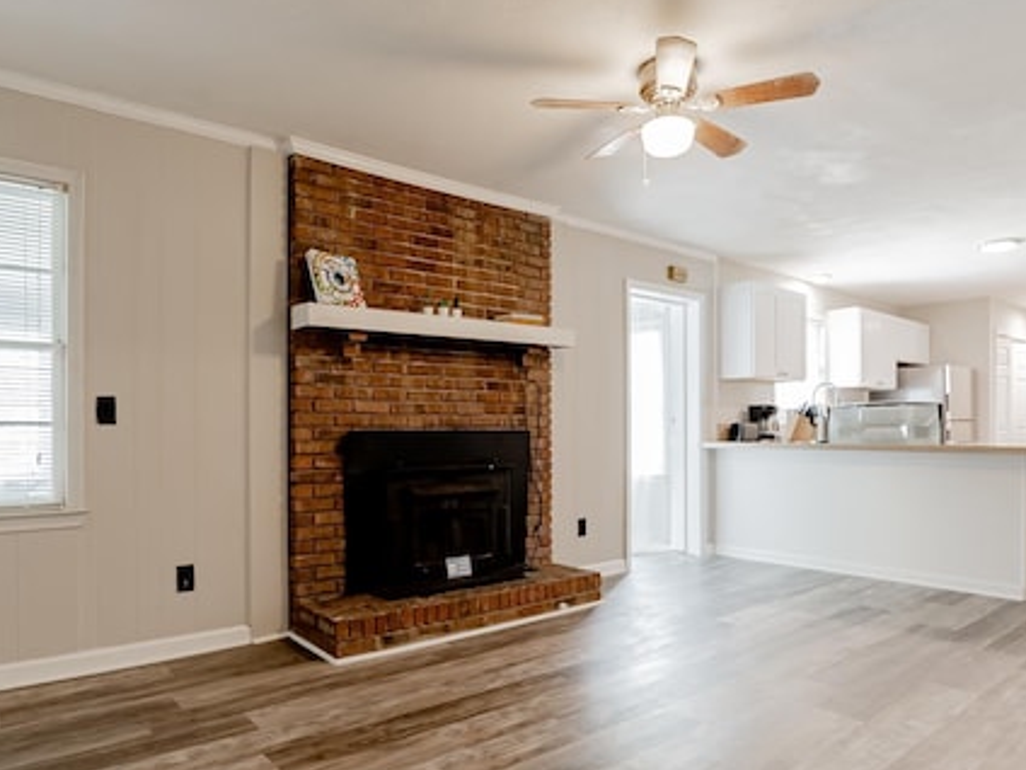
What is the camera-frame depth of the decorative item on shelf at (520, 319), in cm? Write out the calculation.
Edges: (494, 317), (548, 322)
True span across the line of sight ~ 32.4 cm
Span in the image = sqrt((548 - 494)**2 + (322 - 317)**2) = 54 px
Focal length ~ 730 px
Depth = focal length * true span / span in the image = 730 * 32.4 / 54 = 438.0 cm
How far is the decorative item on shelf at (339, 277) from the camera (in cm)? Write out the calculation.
Edges: (305, 251), (366, 305)
True span across the line of sight ~ 40.8 cm
Span in the image = sqrt((366 - 305)**2 + (305 - 251)**2) = 81 px
Depth = focal length * true span / span in the image = 730 * 40.8 / 81 = 367.7 cm
